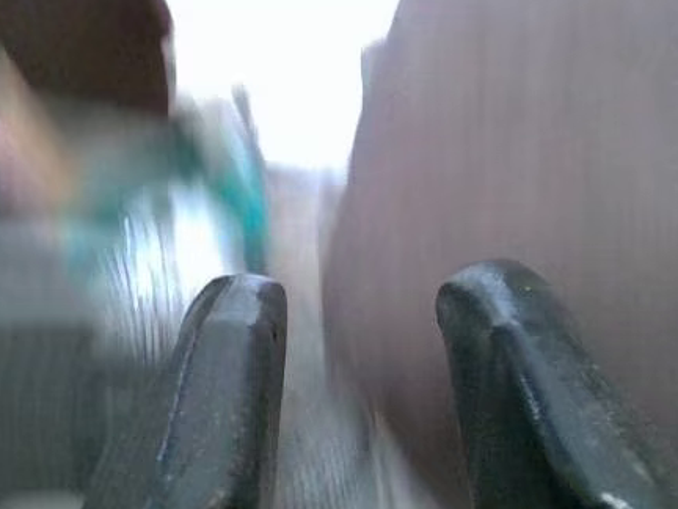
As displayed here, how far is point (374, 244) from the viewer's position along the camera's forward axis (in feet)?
0.804

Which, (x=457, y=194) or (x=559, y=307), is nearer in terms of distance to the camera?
(x=559, y=307)

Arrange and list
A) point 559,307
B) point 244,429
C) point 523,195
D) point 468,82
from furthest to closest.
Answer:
point 468,82 → point 523,195 → point 559,307 → point 244,429

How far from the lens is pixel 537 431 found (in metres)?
0.064

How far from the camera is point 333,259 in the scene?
0.257 metres

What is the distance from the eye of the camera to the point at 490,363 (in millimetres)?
77

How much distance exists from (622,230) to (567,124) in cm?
5.0

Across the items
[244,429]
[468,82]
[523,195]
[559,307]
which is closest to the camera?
[244,429]

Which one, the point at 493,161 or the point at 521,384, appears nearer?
the point at 521,384

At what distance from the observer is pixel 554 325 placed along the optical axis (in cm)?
7.5

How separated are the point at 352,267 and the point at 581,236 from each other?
84mm

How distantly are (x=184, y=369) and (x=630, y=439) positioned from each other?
44 millimetres

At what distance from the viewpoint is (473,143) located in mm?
249

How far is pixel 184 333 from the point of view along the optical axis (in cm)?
7.3

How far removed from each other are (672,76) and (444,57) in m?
0.095

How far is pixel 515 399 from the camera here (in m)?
0.069

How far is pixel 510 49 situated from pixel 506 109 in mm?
41

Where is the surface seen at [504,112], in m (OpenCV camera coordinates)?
(0.066, -0.057, 0.255)

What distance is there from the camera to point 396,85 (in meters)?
0.297

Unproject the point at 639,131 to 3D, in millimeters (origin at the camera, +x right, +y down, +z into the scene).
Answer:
(112, -46, 239)

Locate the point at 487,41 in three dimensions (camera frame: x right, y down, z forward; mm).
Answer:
(67, -97, 289)

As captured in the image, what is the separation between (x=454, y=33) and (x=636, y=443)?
0.274m
